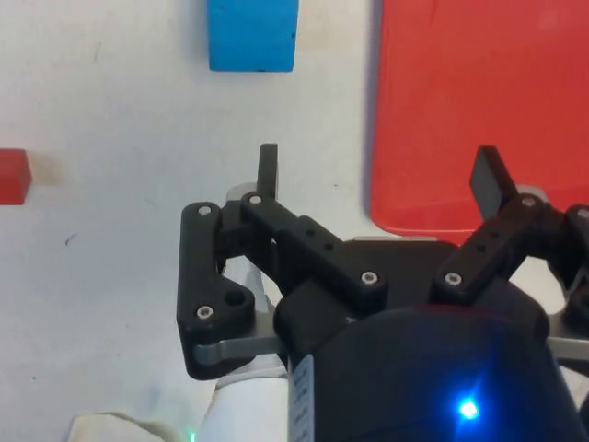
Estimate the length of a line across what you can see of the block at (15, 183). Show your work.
Actual size ≈ 3.9 cm
Opposite edges: (15, 149), (15, 204)
Apparent size = 204 - 149 = 55 px
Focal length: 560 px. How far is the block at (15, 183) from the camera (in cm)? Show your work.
Depth = focal length * actual size / apparent size = 560 * 3.9 / 55 = 39.7 cm
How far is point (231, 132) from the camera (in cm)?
41.8
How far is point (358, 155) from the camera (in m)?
0.450
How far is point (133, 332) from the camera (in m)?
0.571
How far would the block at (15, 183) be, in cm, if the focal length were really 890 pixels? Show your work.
Depth = focal length * actual size / apparent size = 890 * 3.9 / 55 = 63.1 cm
